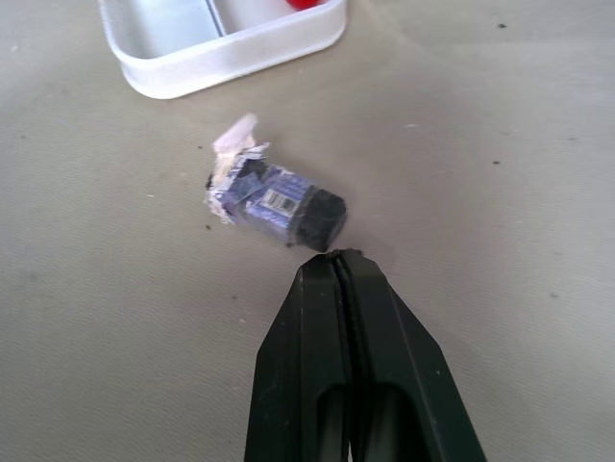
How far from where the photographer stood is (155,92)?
0.427ft

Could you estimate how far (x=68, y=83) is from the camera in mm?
144

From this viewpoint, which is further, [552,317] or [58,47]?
[58,47]

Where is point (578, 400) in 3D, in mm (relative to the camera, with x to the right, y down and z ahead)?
(67, 41, 92)

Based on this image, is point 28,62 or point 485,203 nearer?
point 485,203

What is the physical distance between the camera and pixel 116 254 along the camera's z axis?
11.5cm

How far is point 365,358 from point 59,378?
89 millimetres

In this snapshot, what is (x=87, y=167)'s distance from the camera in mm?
128

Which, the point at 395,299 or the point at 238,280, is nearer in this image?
the point at 395,299

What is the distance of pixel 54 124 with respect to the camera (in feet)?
0.449

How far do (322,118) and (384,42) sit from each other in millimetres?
42

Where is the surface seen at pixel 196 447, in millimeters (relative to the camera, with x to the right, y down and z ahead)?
(-26, 52, 92)

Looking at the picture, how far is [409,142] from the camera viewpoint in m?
0.123

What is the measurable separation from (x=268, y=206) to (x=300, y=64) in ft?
0.213

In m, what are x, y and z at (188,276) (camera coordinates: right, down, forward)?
(-0.033, 0.013, 0.110)

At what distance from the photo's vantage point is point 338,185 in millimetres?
118

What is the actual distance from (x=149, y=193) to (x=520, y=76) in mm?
132

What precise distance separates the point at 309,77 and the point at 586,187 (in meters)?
0.096

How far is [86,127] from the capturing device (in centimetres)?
13.5

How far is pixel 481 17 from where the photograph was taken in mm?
142

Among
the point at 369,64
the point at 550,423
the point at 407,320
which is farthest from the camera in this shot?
the point at 369,64

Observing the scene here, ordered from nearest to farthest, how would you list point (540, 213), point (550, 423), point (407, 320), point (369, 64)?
point (407, 320) → point (550, 423) → point (540, 213) → point (369, 64)

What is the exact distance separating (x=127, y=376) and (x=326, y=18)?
127 mm
